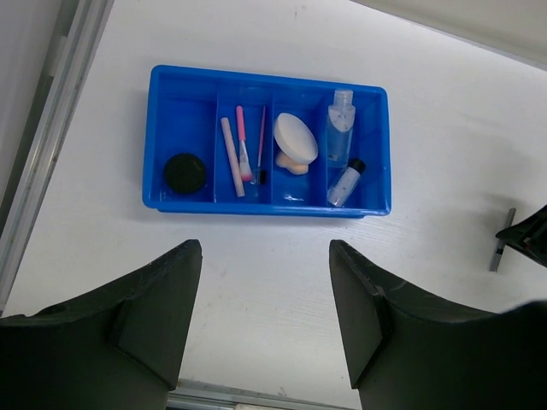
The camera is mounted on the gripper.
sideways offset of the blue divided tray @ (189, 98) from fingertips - left by 13 cm
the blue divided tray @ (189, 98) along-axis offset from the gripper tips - 39 cm
